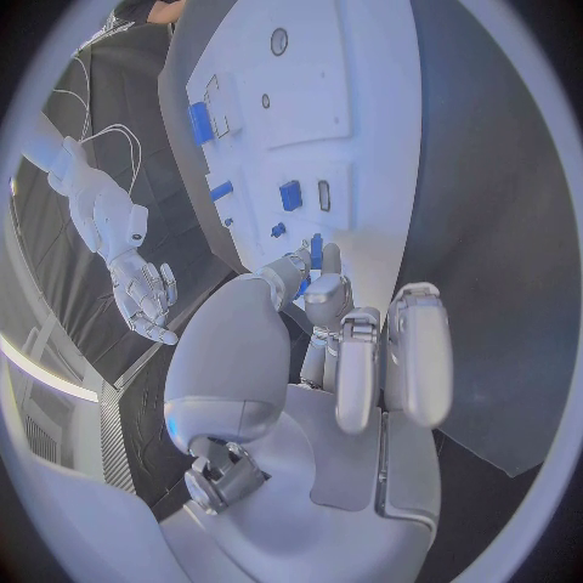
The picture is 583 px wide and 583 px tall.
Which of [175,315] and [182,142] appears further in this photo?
[175,315]

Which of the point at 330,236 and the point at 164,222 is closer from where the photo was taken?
the point at 330,236

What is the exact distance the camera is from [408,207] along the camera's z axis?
0.334ft

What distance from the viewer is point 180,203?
93.3cm

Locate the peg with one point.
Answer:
[316, 252]

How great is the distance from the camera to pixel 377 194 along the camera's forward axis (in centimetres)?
11.5

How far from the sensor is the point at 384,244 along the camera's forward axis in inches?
5.26

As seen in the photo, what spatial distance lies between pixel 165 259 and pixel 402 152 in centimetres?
140.3

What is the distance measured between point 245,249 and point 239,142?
21.3cm

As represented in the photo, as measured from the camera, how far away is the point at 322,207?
0.153 metres

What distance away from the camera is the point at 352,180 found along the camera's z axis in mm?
123

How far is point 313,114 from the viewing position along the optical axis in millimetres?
105

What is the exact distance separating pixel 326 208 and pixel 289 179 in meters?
0.051

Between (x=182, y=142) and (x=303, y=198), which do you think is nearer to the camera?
(x=303, y=198)

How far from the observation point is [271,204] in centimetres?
21.3

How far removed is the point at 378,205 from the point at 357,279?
0.251ft

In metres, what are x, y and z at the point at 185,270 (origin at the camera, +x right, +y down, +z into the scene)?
(-0.920, -0.158, 1.211)

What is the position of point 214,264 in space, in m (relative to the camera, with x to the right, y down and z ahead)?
(-0.765, -0.226, 1.462)
